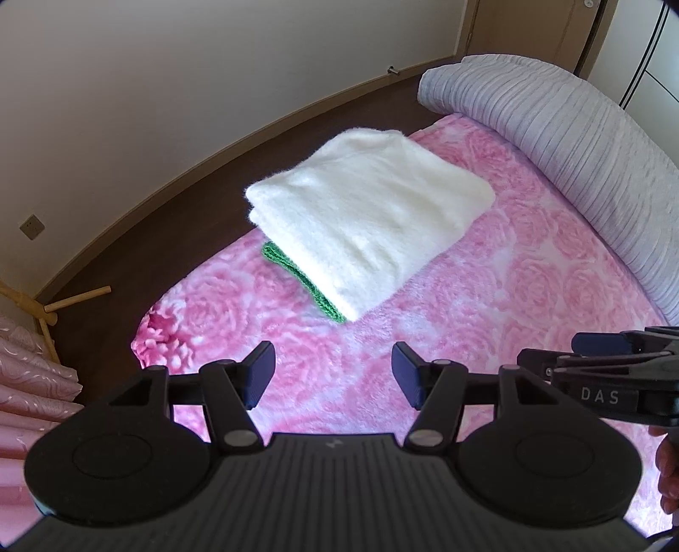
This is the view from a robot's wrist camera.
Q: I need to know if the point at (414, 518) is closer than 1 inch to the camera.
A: nope
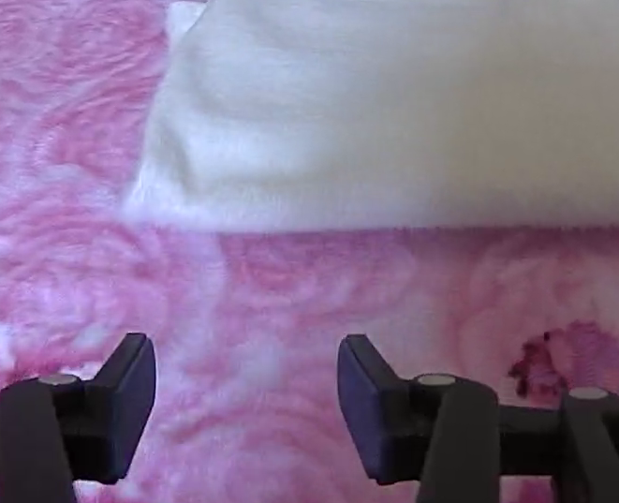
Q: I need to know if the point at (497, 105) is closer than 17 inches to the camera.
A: yep
